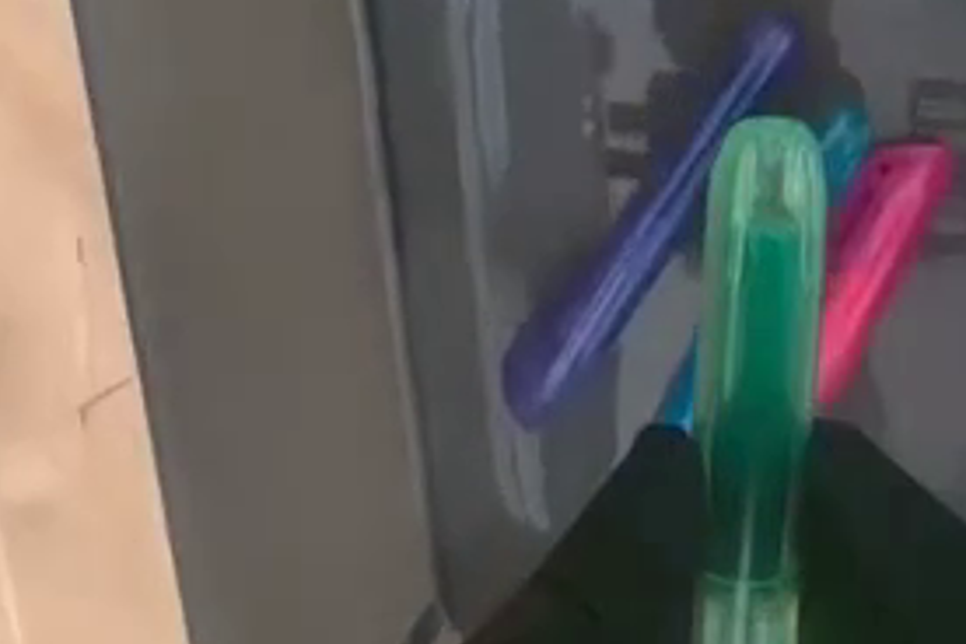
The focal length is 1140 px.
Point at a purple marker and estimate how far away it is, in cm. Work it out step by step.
Position in the image: (579, 323)
Edges: (512, 408), (798, 31)
Size in the image = sqrt((798 - 512)**2 + (408 - 31)**2) = 473 px
Real size ~ 8.6 cm
Distance = focal length * real size / size in the image = 1140 * 8.6 / 473 = 20.7 cm
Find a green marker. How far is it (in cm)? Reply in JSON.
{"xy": [764, 190], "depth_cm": 9.7}
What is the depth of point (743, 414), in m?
0.099
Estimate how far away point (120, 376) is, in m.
0.232
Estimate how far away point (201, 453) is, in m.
0.152
